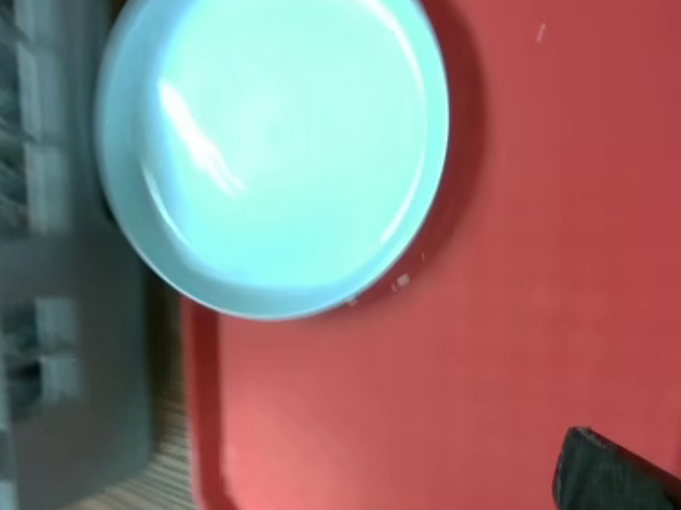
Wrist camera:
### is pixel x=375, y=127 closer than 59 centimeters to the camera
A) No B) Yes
B) Yes

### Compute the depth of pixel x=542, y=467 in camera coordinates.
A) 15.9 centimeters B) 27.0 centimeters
B) 27.0 centimeters

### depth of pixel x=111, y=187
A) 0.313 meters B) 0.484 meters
A) 0.313 meters

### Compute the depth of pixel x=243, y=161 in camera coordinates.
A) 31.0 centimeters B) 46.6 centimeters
A) 31.0 centimeters

